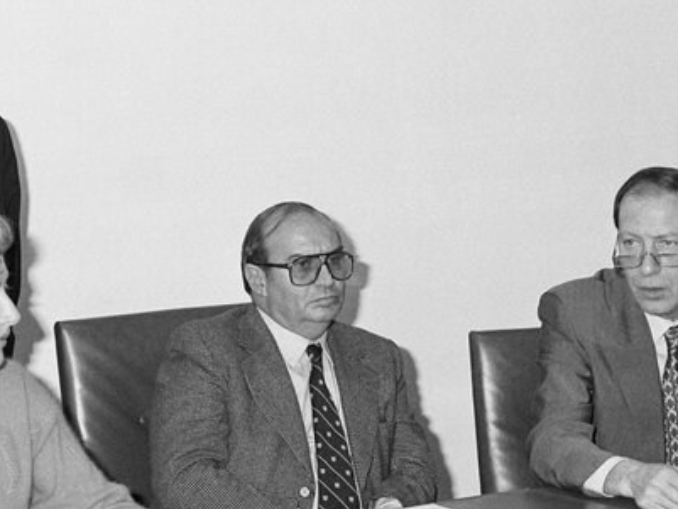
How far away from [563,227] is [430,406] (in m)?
0.68

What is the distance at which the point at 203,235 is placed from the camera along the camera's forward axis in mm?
4596

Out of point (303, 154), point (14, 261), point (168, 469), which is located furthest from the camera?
point (303, 154)

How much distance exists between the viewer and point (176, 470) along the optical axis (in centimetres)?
329

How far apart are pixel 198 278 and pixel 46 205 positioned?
1.59ft

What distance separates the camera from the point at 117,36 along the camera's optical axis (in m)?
4.43

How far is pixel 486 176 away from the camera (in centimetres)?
502

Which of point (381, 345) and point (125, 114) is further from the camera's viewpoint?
point (125, 114)

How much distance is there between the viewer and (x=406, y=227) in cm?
492

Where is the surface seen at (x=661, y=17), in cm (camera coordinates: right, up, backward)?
(98, 72, -521)

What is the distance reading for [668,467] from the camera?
2849mm

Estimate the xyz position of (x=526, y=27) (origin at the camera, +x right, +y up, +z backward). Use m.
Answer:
(0.55, 0.67, -5.04)

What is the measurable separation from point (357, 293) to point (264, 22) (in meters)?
0.83

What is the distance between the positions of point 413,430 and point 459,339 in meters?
1.43

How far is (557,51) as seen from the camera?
508 cm

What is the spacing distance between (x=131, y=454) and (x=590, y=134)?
2281mm

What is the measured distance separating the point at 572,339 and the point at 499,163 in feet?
5.59

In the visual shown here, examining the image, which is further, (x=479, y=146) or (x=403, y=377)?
(x=479, y=146)

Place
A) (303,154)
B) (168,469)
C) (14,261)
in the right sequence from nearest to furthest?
(168,469), (14,261), (303,154)

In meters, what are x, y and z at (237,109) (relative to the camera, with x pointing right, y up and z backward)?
(-0.28, 0.40, -4.62)

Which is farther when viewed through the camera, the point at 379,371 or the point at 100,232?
the point at 100,232

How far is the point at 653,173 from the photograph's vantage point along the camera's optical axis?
342cm

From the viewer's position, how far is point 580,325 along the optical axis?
3.39 metres
